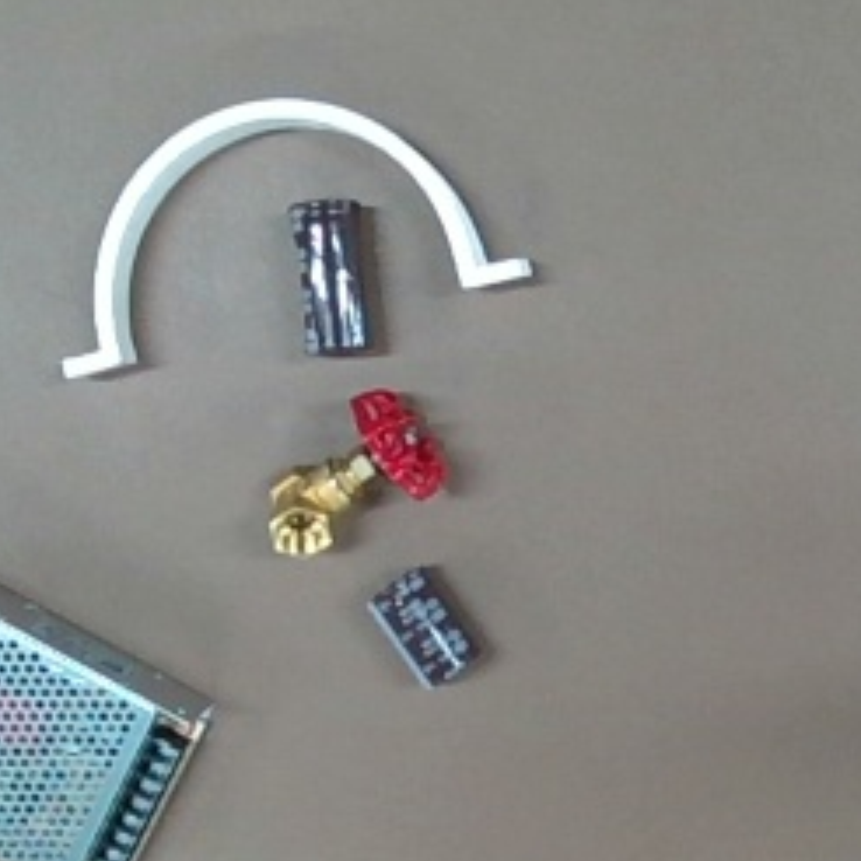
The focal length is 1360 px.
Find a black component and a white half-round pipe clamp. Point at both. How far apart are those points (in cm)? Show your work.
Black component: at (327, 229), depth ≈ 55.4 cm
White half-round pipe clamp: at (236, 124), depth ≈ 55.2 cm
Offset across the image ≈ 5.7 cm
Depth offset = 55.4 - 55.2 = 0.2 cm
Straight-line distance = sqrt(offset across the image^2 + depth offset^2) = sqrt(5.7^2 + 0.2^2) = 5.7 cm
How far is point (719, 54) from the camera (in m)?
0.556
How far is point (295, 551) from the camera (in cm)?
56.8
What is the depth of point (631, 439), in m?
0.585
